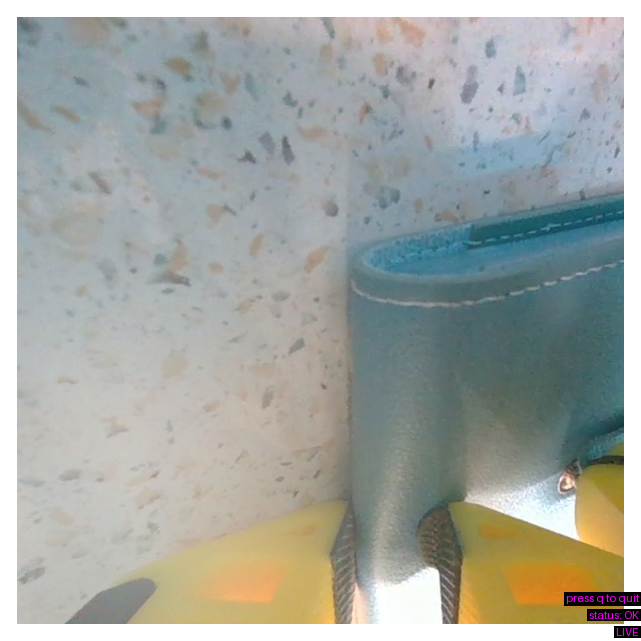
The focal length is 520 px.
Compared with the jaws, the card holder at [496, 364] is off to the right.
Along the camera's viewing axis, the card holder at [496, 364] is 7.3 centimeters out.
